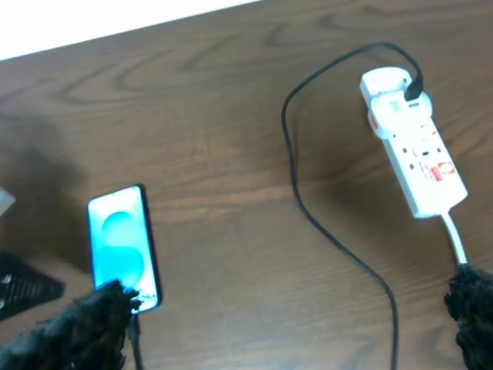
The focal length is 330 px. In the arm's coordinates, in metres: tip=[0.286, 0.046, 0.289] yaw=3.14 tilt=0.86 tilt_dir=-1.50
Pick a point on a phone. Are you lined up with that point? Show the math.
Phone: pixel (118, 215)
Spot straight below the gripper: (302, 327)
Gap right in the picture: about -0.232 m
Gap up in the picture: about 0.131 m
Picture right, in the arm's axes = (cos(yaw), sin(yaw)) = (cos(3.14), sin(3.14)) = (-1.000, 0.002)
Picture up, in the arm's axes = (-sin(yaw), cos(yaw)) = (-0.002, -1.000)
Move = gap right * picture right + gap up * picture up = -0.232 * (-1.000, 0.002) + 0.131 * (-0.002, -1.000) = (0.232, -0.131) m
Target = tip + move = (0.286, 0.046) + (0.232, -0.131) = (0.518, -0.085) m
Distance to move = sqrt(0.232^2 + (-0.131)^2) = 0.266 m
Lined up (within 0.02 m)? 0.266 >= 0.02, so no
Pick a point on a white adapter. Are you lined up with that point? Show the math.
White adapter: pixel (401, 121)
Spot straight below the gripper: (302, 327)
Gap right in the picture: about 0.124 m
Gap up in the picture: about 0.223 m
Picture right, in the arm's axes = (cos(yaw), sin(yaw)) = (cos(3.14), sin(3.14)) = (-1.000, 0.002)
Picture up, in the arm's axes = (-sin(yaw), cos(yaw)) = (-0.002, -1.000)
Move = gap right * picture right + gap up * picture up = 0.124 * (-1.000, 0.002) + 0.223 * (-0.002, -1.000) = (-0.124, -0.223) m
Target = tip + move = (0.286, 0.046) + (-0.124, -0.223) = (0.162, -0.177) m
Distance to move = sqrt((-0.124)^2 + (-0.223)^2) = 0.255 m
Lined up (within 0.02 m)? 0.255 >= 0.02, so no
